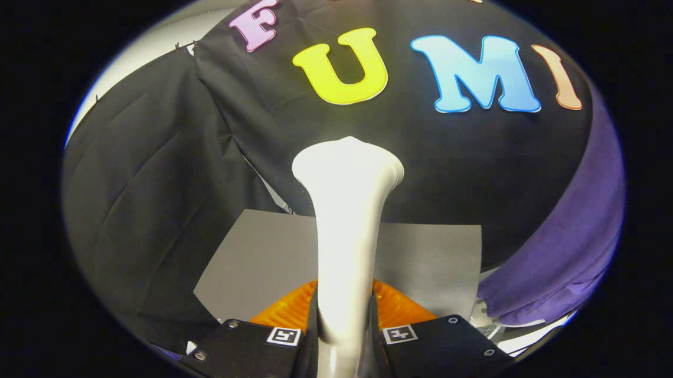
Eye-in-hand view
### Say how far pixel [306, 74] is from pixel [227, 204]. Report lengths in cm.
Around 74.8 cm, point to point.

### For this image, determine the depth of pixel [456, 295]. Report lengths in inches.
The depth is 6.4 in.

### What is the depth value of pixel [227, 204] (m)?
Roughly 0.846 m from the viewpoint.

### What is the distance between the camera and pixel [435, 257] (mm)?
The depth is 217 mm.

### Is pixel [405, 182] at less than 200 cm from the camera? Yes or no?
yes

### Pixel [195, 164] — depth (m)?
0.692 m, roughly.

